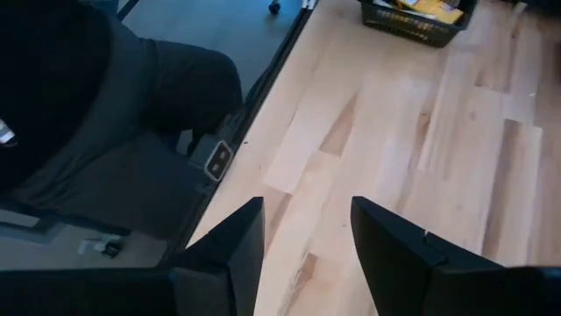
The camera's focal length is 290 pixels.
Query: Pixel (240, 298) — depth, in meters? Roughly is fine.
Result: 0.07
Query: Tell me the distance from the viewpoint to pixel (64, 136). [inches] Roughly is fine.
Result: 20
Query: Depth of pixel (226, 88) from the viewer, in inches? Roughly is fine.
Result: 30
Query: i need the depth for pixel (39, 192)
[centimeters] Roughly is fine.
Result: 55
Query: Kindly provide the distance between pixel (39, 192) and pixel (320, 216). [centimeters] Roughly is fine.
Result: 56
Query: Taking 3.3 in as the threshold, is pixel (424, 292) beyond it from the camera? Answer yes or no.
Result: no
